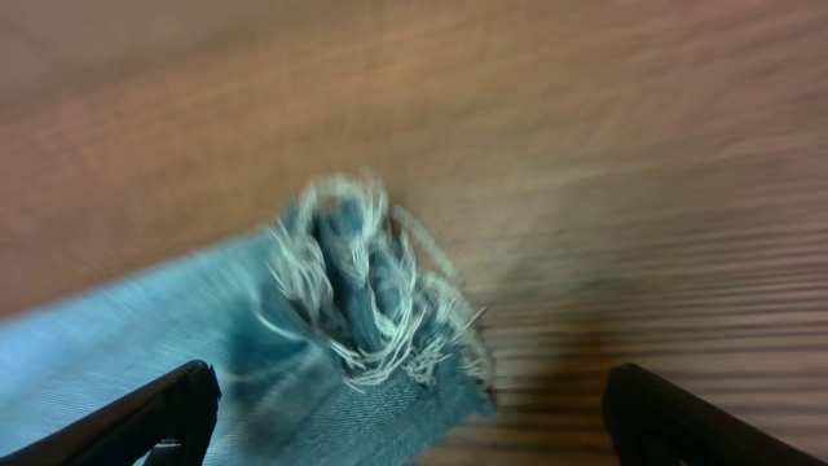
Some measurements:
How far across, left or right, is the light blue garment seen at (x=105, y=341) from the jaws?
(1) left by 5 in (2) right by 5 in
1
how far in front of the tool tip is the light blue garment, along the approach
Roughly is fine.
2 in
